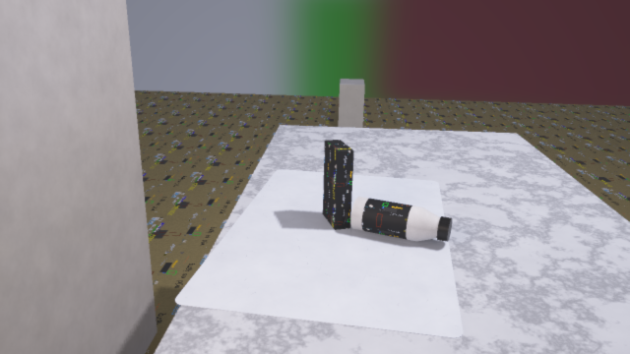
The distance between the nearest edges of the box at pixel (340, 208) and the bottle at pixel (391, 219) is 6 mm.
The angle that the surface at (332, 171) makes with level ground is 90°.
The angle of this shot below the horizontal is 19°.
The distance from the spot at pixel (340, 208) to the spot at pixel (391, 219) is 71 mm.
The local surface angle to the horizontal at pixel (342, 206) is 90°.
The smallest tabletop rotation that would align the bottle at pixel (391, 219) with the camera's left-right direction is 24°.
